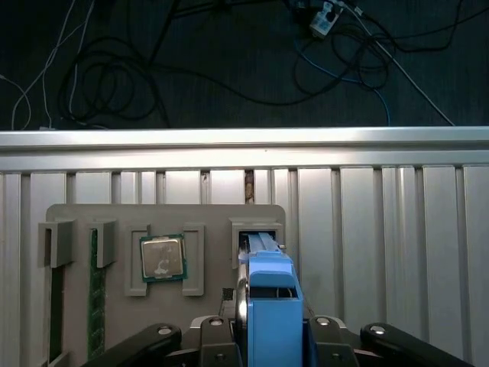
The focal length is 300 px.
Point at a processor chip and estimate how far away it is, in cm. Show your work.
Pixel: (162, 251)
Edge pixels: (160, 236), (164, 280)
Size in pixels = sqrt((164 - 160)^2 + (280 - 236)^2) = 44 px
Physical size: about 3.7 cm
Distance from the camera = focal length * physical size / size in pixels = 300 * 3.7 / 44 = 25.2 cm
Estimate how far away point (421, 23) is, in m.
1.180
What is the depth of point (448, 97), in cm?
117.3
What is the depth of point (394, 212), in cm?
28.0
